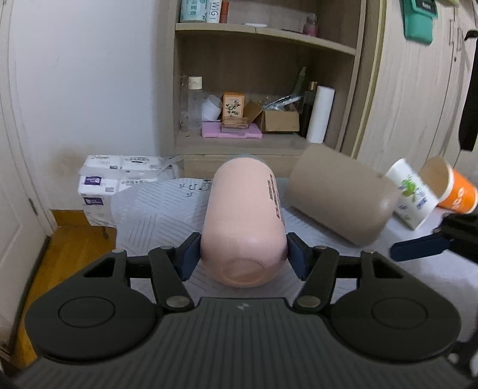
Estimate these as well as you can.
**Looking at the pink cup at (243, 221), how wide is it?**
53mm

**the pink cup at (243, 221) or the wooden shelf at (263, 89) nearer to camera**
the pink cup

